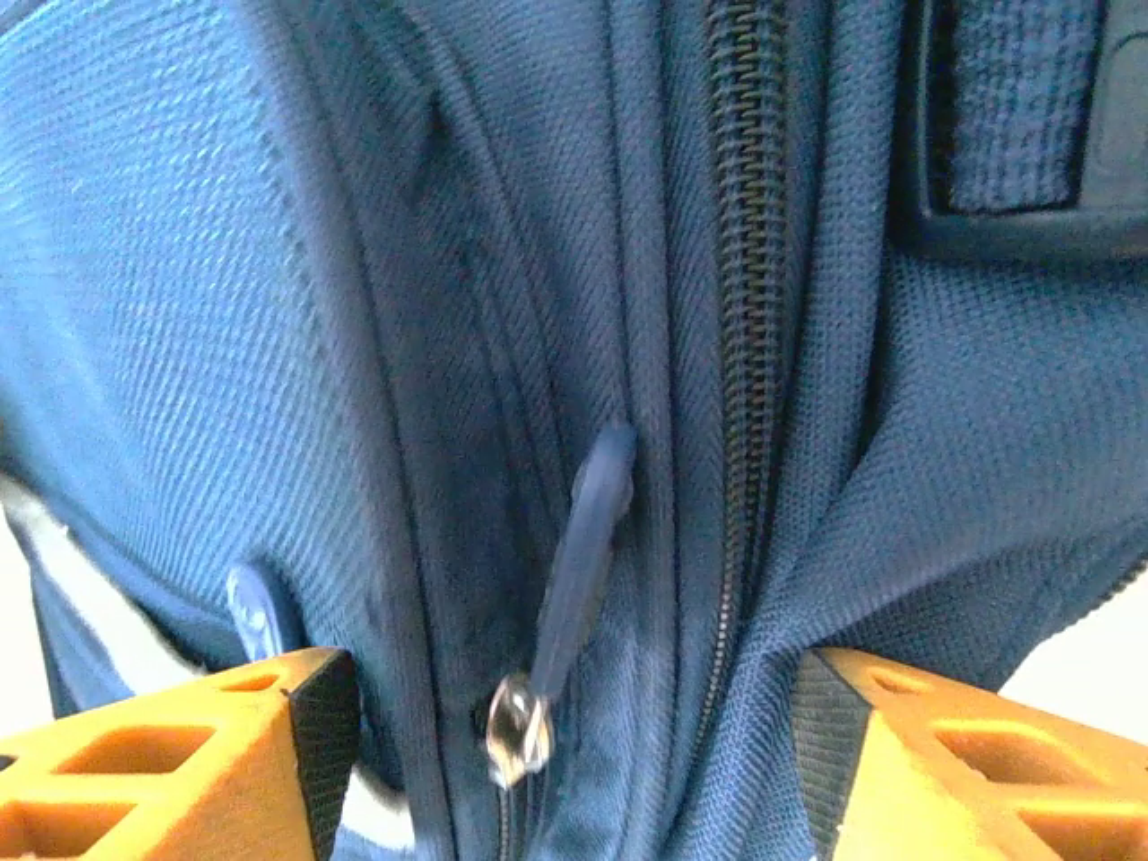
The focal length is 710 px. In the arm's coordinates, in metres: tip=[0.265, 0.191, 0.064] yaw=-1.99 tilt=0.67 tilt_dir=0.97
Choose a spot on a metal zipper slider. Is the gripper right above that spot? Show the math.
Metal zipper slider: pixel (521, 734)
Spot straight below the gripper: (575, 681)
Offset right in the image ≈ -0.002 m
Offset up in the image ≈ -0.004 m
Image right, in the arm's axes = (cos(yaw), sin(yaw)) = (cos(-1.99), sin(-1.99)) = (-0.407, -0.913)
Image up, in the arm's axes = (-sin(yaw), cos(yaw)) = (0.913, -0.407)
Move = offset right × image right + offset up × image up = -0.002 × (-0.407, -0.913) + (-0.004) × (0.913, -0.407) = (-0.003, 0.003) m
Goal = tip + move = (0.265, 0.191) + (-0.003, 0.003) = (0.262, 0.194) m
Length of the move = √((-0.003)² + 0.003²) = 0.004 m
Lined up (within 0.02 m)? 0.004 < 0.02, so yes
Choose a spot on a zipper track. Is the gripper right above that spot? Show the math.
Zipper track: pixel (743, 27)
Spot straight below the gripper: (575, 681)
Offset right in the image ≈ 0.013 m
Offset up in the image ≈ 0.076 m
Image right, in the arm's axes = (cos(yaw), sin(yaw)) = (cos(-1.99), sin(-1.99)) = (-0.407, -0.913)
Image up, in the arm's axes = (-sin(yaw), cos(yaw)) = (0.913, -0.407)
Move = offset right × image right + offset up × image up = 0.013 × (-0.407, -0.913) + 0.076 × (0.913, -0.407) = (0.064, -0.043) m
Goal = tip + move = (0.265, 0.191) + (0.064, -0.043) = (0.329, 0.148) m
Length of the move = √(0.064² + (-0.043)²) = 0.077 m
Lined up (within 0.02 m)? 0.077 ≥ 0.02, so no
